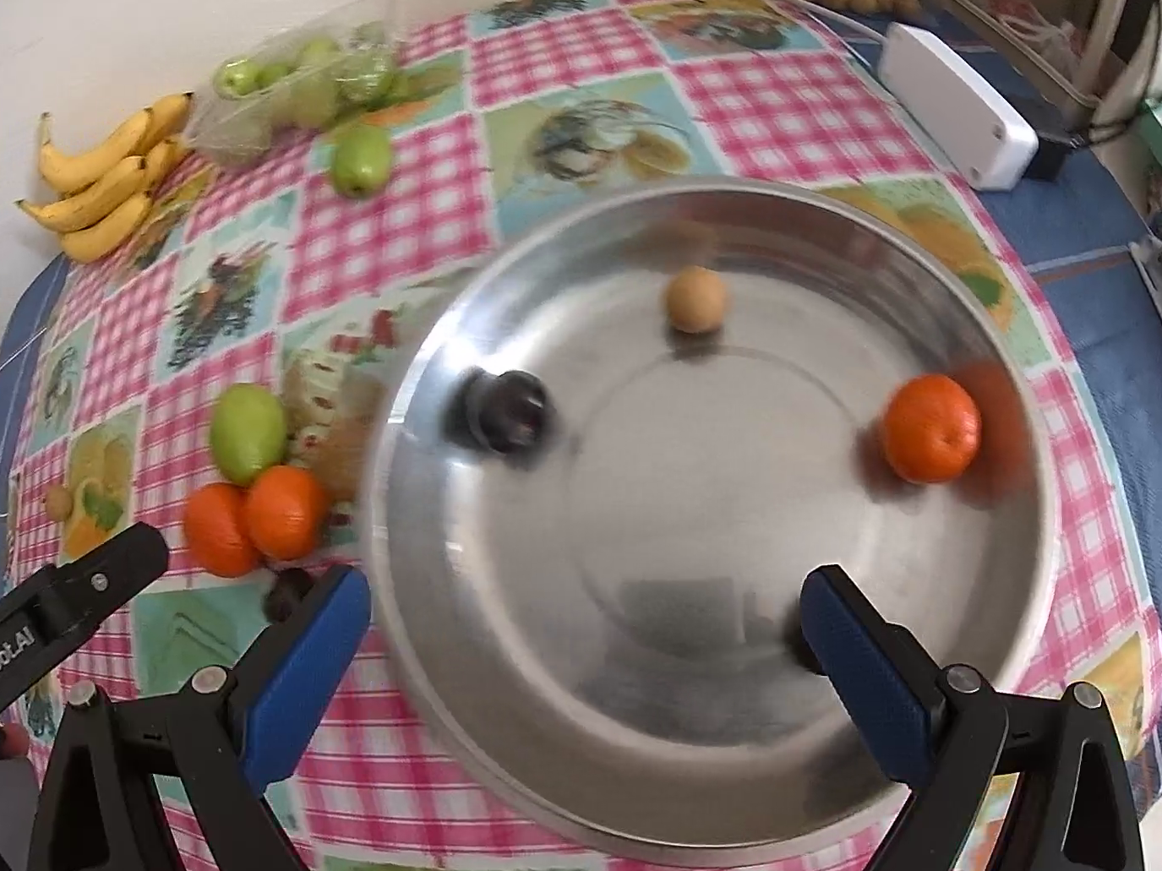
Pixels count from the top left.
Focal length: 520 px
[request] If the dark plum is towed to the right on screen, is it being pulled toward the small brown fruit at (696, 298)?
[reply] yes
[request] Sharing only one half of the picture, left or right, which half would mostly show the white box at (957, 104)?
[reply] right
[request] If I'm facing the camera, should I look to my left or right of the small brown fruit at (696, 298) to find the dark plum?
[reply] right
